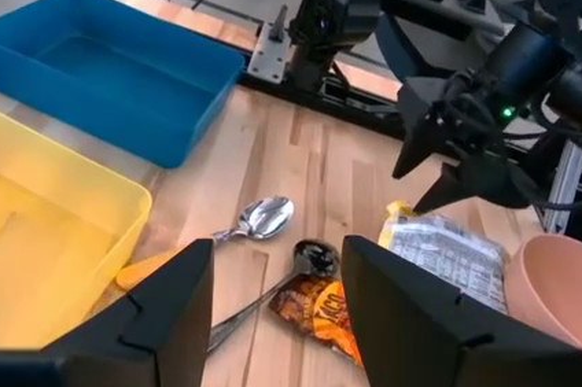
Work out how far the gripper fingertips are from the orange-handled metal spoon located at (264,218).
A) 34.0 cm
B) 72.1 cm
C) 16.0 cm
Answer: A) 34.0 cm
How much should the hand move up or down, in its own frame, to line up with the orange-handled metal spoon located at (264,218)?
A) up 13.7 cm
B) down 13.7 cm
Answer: B) down 13.7 cm
